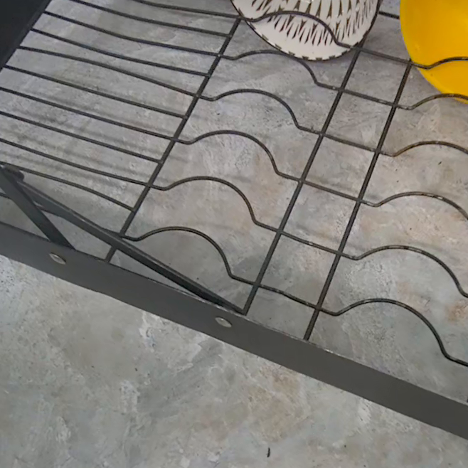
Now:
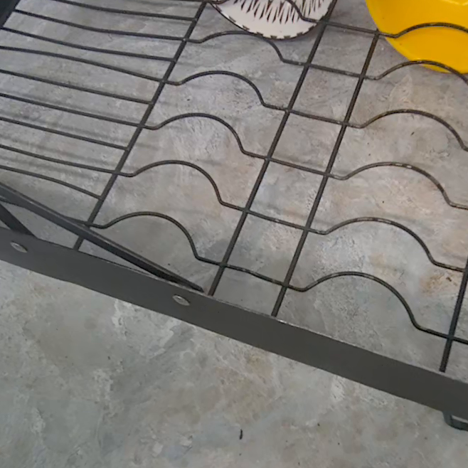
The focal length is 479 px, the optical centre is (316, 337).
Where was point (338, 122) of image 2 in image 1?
[370, 149]
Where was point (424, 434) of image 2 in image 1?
[448, 460]
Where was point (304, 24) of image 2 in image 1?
[337, 48]
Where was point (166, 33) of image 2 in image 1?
[196, 46]
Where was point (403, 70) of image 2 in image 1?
[434, 101]
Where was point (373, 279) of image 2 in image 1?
[402, 307]
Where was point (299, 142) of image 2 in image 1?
[328, 164]
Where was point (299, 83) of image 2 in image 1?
[333, 107]
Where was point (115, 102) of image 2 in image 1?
[144, 111]
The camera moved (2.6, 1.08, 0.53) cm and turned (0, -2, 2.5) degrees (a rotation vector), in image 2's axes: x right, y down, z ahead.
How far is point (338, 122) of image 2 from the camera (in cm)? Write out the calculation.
Same point in image 1: (370, 149)
Lens distortion: small, but non-square pixels can throw off triangulation
Estimated depth: about 30.5 cm
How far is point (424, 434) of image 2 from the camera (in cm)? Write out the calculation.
Same point in image 1: (448, 460)
Lens distortion: small, but non-square pixels can throw off triangulation
Estimated depth: about 24.5 cm
